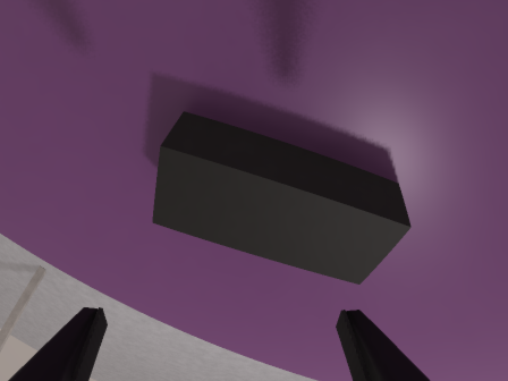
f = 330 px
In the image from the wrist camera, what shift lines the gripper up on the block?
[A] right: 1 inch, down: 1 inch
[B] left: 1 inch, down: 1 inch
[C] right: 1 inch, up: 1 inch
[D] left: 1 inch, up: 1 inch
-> C
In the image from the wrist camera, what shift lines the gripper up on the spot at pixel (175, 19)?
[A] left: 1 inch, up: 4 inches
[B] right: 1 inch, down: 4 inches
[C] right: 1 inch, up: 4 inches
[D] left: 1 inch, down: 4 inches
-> A
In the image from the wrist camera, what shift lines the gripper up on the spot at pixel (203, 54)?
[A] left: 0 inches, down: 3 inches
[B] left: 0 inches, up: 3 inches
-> B
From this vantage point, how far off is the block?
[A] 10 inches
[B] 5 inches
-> B
